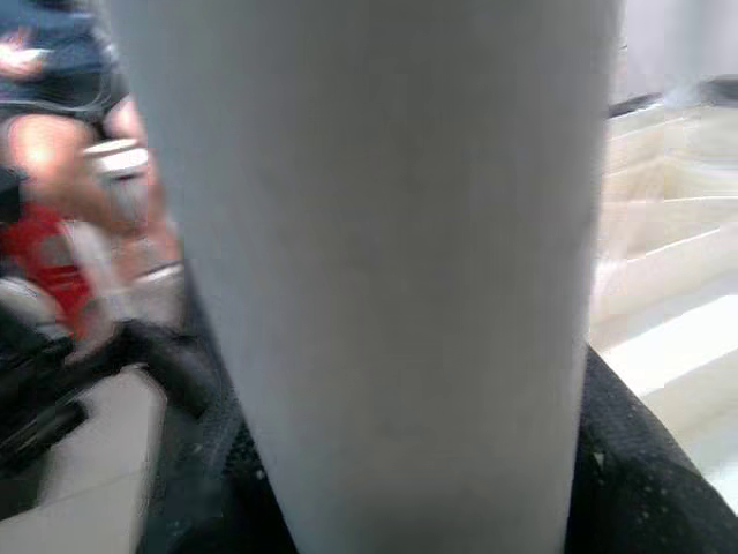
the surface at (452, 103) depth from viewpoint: 3.9 cm
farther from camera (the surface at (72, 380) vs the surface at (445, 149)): the surface at (72, 380)
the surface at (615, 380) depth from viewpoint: 6.7 cm
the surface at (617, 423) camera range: 6.1 cm
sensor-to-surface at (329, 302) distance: 4.8 cm
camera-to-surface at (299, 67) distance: 3.8 cm
